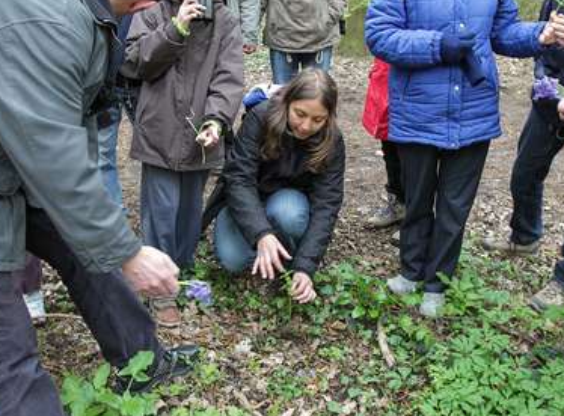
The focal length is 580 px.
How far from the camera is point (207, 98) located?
3.08 metres

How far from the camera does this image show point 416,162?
318 centimetres

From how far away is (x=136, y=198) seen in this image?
462 centimetres

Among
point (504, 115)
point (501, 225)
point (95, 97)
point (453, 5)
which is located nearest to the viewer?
point (95, 97)

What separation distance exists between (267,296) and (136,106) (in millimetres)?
1310

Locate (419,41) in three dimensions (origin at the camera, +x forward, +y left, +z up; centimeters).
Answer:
(285, -70, 85)

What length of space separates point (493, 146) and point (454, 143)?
328cm

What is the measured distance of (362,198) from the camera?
191 inches

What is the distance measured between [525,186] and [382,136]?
3.27ft

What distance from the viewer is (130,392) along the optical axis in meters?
2.58

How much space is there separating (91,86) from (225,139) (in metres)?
1.33

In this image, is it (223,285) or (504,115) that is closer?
(223,285)

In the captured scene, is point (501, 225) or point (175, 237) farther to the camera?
point (501, 225)

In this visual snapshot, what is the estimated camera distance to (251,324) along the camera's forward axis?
3.24 meters

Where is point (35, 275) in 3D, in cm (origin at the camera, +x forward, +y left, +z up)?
(305, 124, -33)

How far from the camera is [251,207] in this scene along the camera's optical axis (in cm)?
327

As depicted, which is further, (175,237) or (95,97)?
(175,237)

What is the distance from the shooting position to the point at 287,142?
11.0 ft

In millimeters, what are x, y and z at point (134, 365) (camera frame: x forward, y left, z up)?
(2323, 562, -601)

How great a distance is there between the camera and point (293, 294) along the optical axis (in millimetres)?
3118

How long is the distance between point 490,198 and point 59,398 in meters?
3.81

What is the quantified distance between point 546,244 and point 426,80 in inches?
75.4

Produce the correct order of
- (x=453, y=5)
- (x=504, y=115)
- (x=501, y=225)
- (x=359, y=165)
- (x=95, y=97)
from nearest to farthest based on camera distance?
1. (x=95, y=97)
2. (x=453, y=5)
3. (x=501, y=225)
4. (x=359, y=165)
5. (x=504, y=115)
